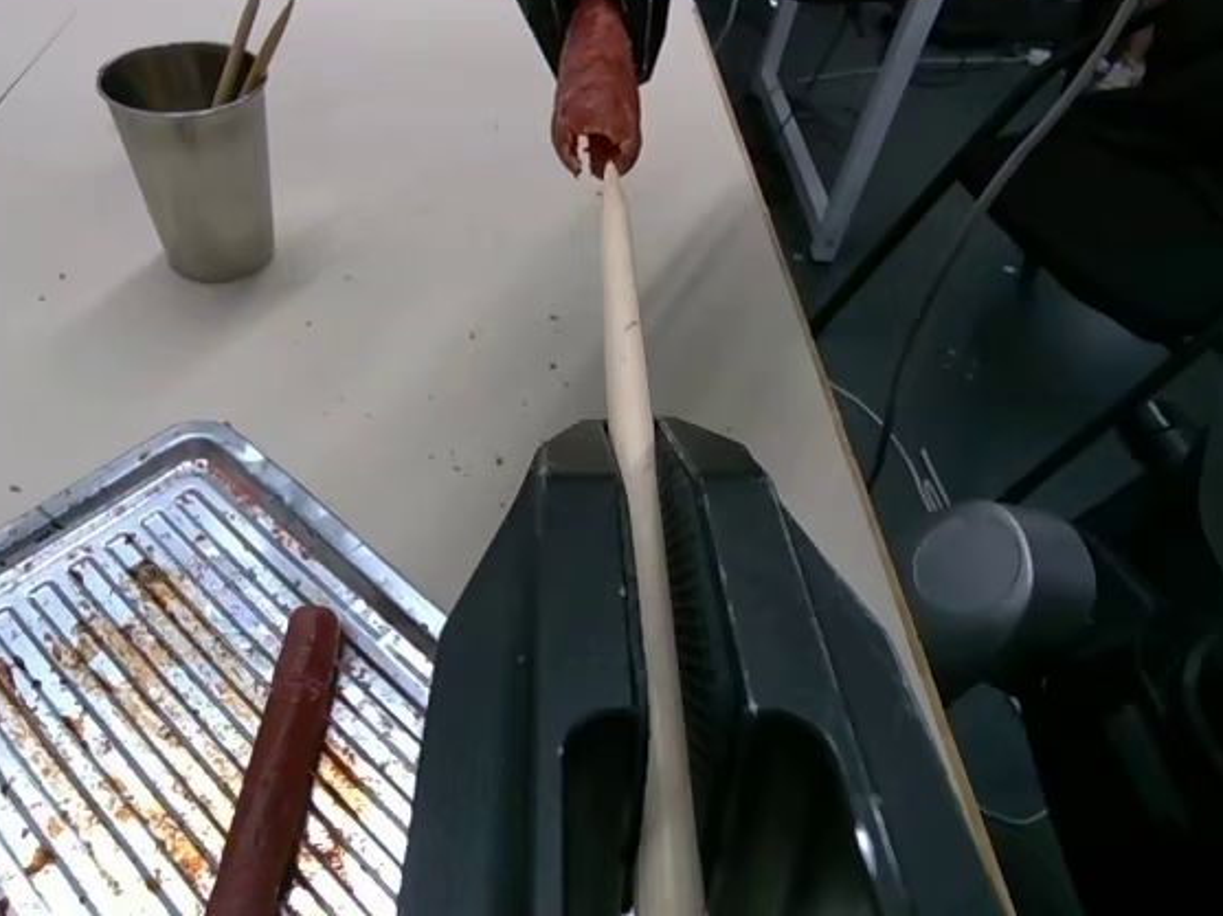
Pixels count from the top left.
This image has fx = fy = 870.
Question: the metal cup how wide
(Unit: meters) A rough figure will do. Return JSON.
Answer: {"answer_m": 0.05}

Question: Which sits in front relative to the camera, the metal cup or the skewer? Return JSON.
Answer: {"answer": "skewer"}

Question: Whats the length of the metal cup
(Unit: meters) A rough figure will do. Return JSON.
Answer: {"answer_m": 0.10}

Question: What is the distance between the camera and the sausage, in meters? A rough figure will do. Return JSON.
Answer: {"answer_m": 0.17}

